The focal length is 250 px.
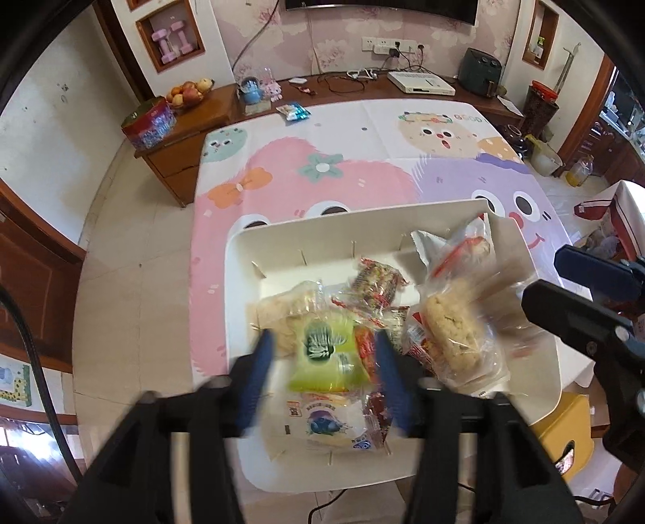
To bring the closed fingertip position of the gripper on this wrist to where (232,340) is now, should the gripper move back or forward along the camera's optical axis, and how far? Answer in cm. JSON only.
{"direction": "forward", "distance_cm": 6.9}

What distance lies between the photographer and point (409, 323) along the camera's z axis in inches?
9.04

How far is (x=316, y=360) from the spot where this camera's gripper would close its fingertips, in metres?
0.101

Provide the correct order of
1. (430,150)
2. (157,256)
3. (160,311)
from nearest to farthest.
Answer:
(430,150)
(160,311)
(157,256)

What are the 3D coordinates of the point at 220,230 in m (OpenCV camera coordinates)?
(-0.148, -0.063, 0.341)

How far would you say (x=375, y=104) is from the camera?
1.451ft

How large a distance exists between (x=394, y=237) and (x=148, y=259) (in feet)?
4.425

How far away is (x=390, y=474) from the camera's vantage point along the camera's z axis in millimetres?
149

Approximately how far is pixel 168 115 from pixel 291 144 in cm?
84.3

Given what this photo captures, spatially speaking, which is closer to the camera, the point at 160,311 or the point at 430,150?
the point at 430,150

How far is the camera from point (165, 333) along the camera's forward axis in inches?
37.73

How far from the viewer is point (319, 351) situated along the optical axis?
0.223 meters

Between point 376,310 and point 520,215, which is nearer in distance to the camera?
point 376,310

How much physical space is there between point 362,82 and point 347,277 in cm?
127.7

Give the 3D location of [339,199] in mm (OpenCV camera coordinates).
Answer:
(26, -105, 342)

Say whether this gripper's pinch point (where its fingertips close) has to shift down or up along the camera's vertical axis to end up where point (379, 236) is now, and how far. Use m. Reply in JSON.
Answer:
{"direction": "up", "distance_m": 0.074}

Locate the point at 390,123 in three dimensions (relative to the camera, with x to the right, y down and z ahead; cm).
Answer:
(13.7, -29.4, 40.9)

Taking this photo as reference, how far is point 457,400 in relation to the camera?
0.063 meters

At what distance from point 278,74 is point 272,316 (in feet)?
4.741

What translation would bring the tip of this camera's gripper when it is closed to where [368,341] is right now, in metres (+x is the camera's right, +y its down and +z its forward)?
(0.045, 0.030, 0.095)

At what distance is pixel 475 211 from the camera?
238 millimetres

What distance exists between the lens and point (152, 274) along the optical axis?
1086 mm

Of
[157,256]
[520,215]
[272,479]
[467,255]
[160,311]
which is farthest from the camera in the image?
[157,256]

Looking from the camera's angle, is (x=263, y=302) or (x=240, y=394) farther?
(x=263, y=302)

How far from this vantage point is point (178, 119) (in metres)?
0.844

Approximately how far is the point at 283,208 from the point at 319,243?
0.118 m

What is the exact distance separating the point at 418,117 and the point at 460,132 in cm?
9.4
